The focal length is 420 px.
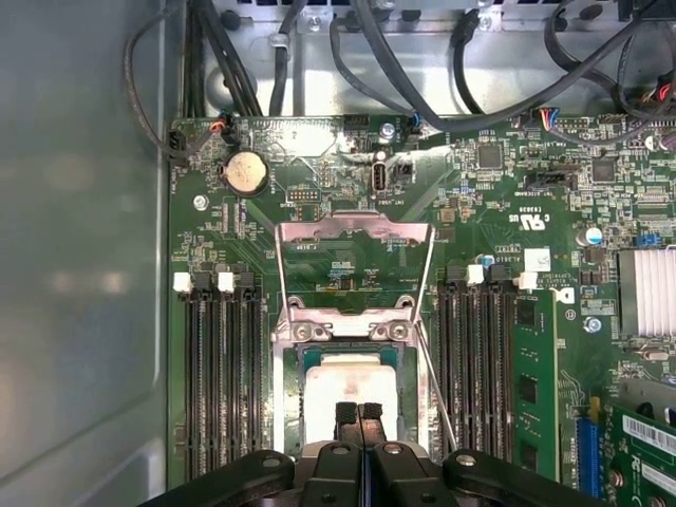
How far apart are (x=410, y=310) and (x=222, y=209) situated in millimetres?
105

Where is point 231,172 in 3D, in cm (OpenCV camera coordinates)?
(-5.1, -4.2, 20.5)

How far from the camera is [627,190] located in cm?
21.0

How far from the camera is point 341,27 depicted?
22.8 centimetres

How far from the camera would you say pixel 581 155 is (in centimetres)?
21.2

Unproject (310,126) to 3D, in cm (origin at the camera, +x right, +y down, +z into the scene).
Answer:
(-1.3, -6.7, 21.2)

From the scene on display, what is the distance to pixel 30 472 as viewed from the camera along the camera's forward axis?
11.7 cm

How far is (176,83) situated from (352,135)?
9.9cm

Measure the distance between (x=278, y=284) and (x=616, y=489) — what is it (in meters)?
0.177

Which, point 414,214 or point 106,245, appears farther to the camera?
point 414,214

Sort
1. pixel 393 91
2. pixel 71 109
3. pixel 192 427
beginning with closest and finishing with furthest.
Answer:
pixel 71 109
pixel 192 427
pixel 393 91

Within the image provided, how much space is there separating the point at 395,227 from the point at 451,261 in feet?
0.108

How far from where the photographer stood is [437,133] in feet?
0.696

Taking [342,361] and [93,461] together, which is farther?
[342,361]

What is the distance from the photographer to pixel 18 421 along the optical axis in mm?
113

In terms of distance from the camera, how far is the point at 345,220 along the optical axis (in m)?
0.203

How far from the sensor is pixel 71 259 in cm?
13.6
